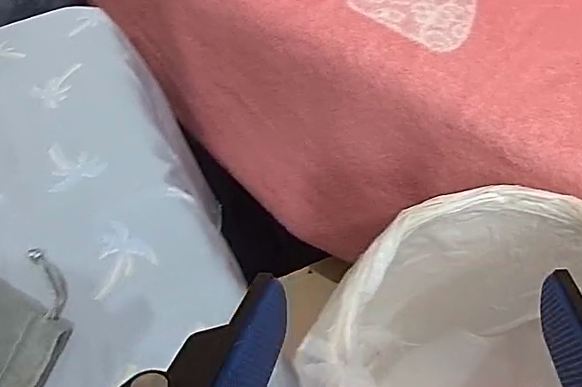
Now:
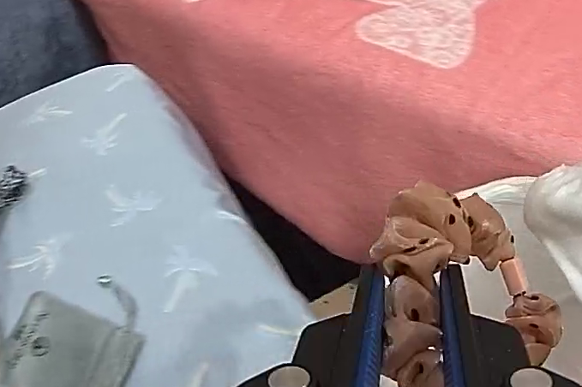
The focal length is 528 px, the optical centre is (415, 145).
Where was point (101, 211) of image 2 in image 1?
[41, 172]
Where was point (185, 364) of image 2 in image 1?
[112, 362]
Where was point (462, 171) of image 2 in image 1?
[445, 169]
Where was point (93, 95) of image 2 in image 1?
[52, 39]
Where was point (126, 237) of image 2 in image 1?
[63, 206]
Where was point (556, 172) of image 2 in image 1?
moved
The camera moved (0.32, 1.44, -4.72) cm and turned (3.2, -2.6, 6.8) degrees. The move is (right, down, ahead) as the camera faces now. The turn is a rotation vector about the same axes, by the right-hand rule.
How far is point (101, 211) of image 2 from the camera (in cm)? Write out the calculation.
In image 1: (41, 172)
Lens distortion: too large to triangulate
Depth ≈ 34.8 cm
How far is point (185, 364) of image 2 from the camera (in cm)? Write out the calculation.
In image 1: (112, 362)
Lens distortion: too large to triangulate
Depth ≈ 27.2 cm
